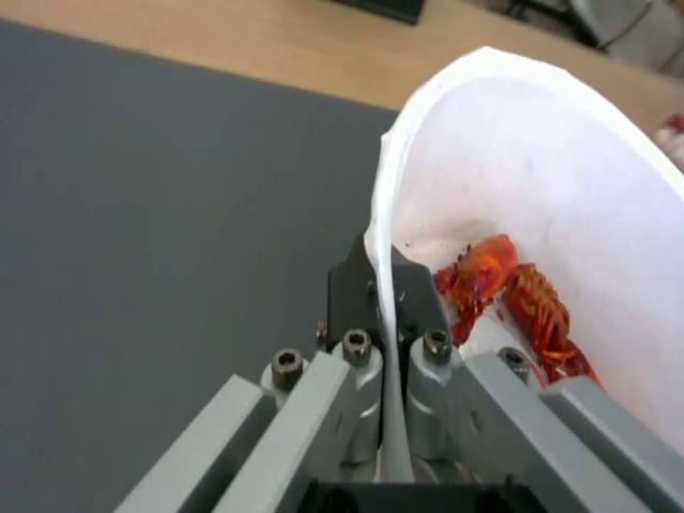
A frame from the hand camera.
Along the camera's viewing axis, the bowl at (541, 177) is 21 centimetres out.
From the bowl at (541, 177) to the spot at pixel (532, 86) it is 4 centimetres.
In this photo, of the spot at pixel (291, 255) and the spot at pixel (573, 258), the one closer to the camera is the spot at pixel (573, 258).
The estimated depth of the spot at pixel (665, 318) from the camera is 18 centimetres.
The vector from the spot at pixel (339, 226) to the spot at pixel (291, 255) has a length of 5 centimetres.
Looking through the camera, the spot at pixel (339, 226) is about 33 centimetres away.
The estimated depth of the spot at pixel (532, 86) from the camera is 18 centimetres.
